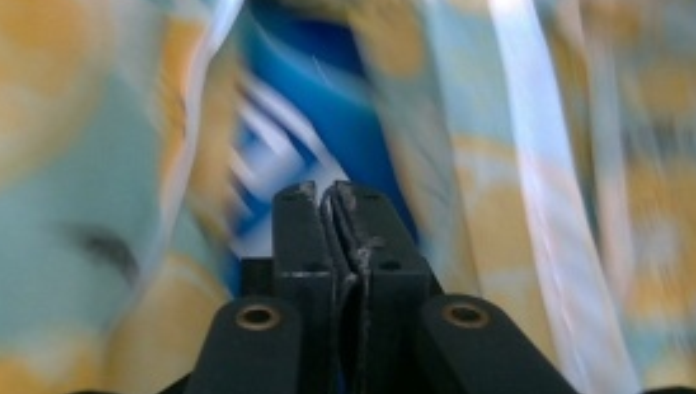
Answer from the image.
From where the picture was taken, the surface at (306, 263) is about 8 cm away.
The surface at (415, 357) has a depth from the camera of 8 cm.
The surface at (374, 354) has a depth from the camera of 8 cm.
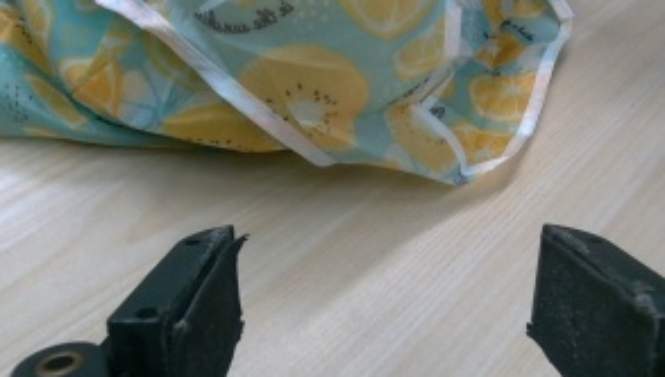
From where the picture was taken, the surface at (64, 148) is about 23 cm away.
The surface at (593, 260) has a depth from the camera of 8 cm.
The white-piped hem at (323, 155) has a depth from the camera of 19 cm.
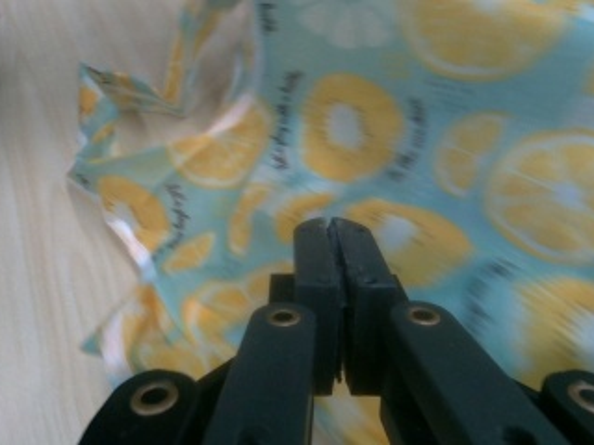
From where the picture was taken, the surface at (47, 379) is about 17 cm away.
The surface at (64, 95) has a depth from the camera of 27 cm.
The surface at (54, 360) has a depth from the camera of 18 cm.
